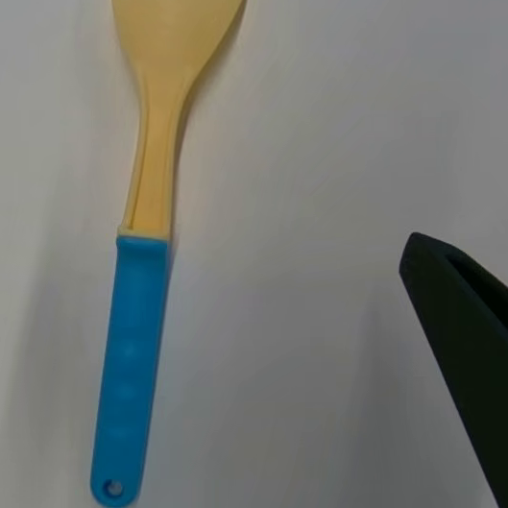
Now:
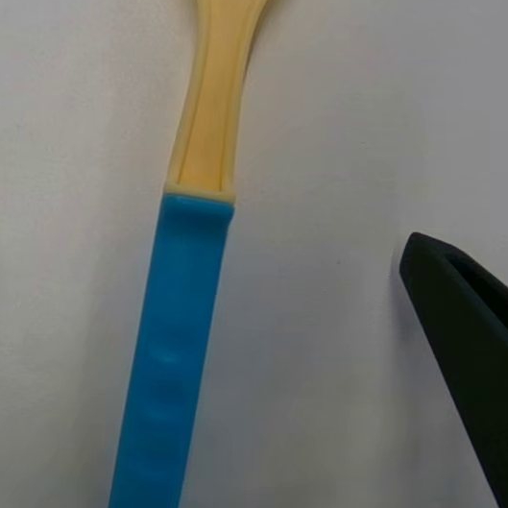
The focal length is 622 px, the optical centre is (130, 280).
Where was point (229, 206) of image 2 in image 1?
[171, 244]
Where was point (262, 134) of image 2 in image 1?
[197, 185]
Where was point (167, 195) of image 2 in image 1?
[120, 236]
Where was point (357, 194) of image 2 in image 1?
[270, 224]
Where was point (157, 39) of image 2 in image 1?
[116, 121]
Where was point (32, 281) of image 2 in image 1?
[35, 303]
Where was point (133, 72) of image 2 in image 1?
[100, 146]
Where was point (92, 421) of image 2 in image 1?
[83, 402]
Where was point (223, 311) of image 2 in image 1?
[174, 317]
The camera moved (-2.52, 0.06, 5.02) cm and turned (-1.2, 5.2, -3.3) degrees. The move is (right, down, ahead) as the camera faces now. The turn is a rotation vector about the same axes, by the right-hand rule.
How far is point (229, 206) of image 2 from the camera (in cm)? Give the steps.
In image 1: (171, 244)
Lens distortion: small
Corrected for the turn = (171, 244) rotated by (1.2, -5.2, 3.3) degrees = (117, 232)
Disparity in x = 117 - 229 = -112 px
Pixels from centre = 117 - 130 = -13 px
Depth = (focal length · move right - pixels from centre · move ahead) / disparity = (622 · (-2.52) - (-13) · 5.02) / (-112) = (-1567.44 - (-65.26)) / (-112) = -1502.18 / (-112) = 13.4 cm
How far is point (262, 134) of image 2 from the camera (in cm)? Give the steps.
In image 1: (197, 185)
Lens distortion: small
Corrected for the turn = (197, 185) rotated by (1.2, -5.2, 3.3) degrees = (146, 175)
Disparity in x = 146 - 262 = -116 px
Pixels from centre = 146 - 130 = 16 px
Depth = (focal length · move right - pixels from centre · move ahead) / disparity = (622 · (-2.52) - 16 · 5.02) / (-116) = (-1567.44 - 80.32) / (-116) = -1647.76 / (-116) = 14.2 cm
